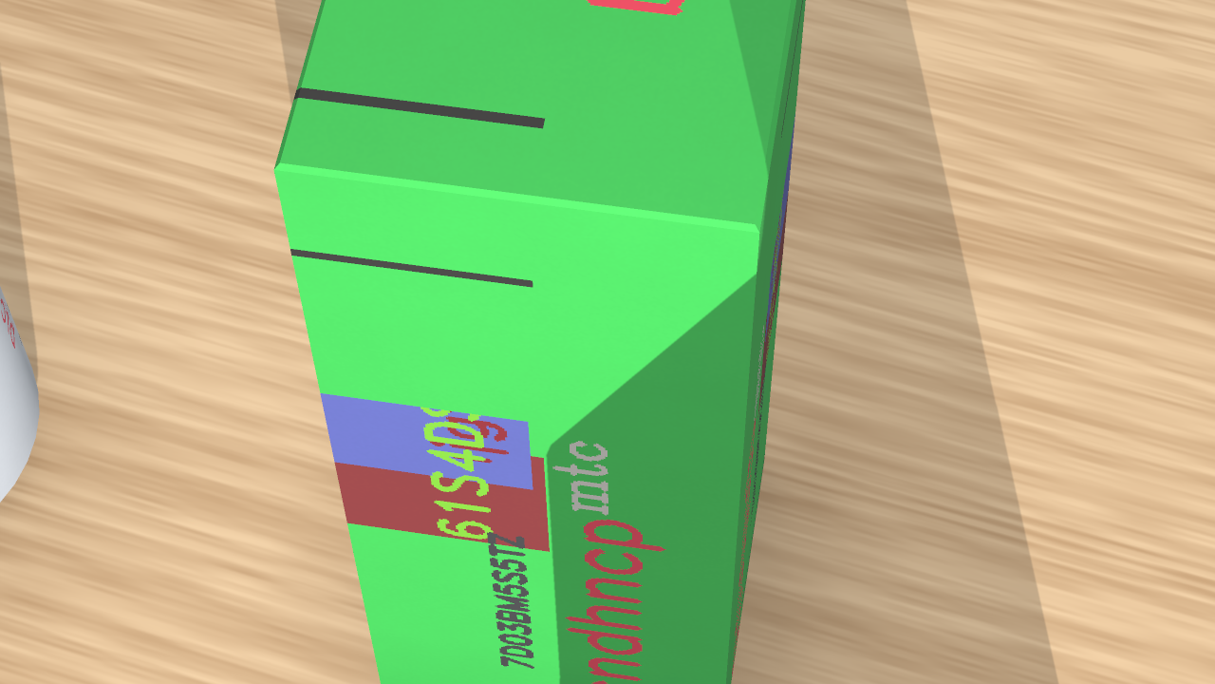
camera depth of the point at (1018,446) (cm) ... 56.5
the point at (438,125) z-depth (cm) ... 37.2
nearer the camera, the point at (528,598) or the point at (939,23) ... point at (528,598)
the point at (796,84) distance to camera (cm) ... 43.9
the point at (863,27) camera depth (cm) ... 62.6
